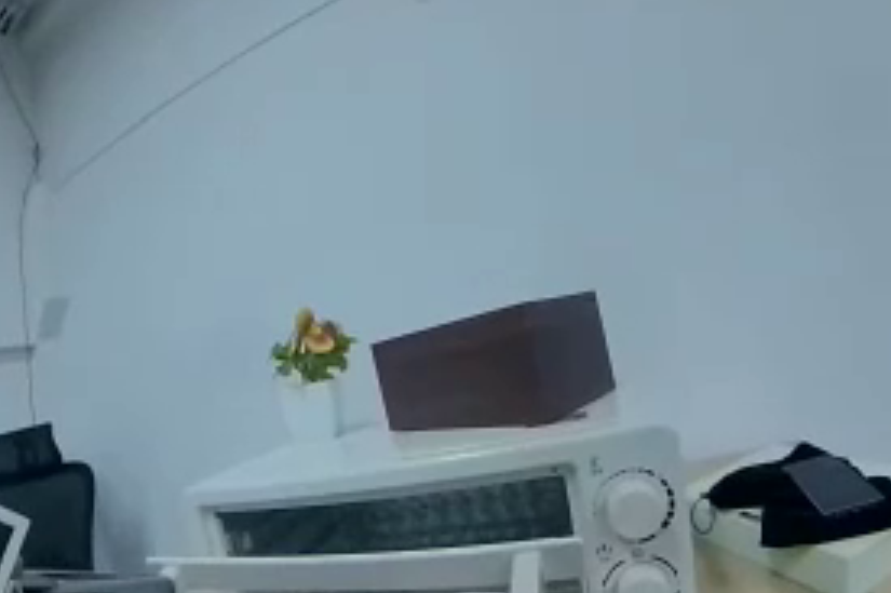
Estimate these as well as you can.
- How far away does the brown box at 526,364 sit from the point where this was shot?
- around 0.373 m
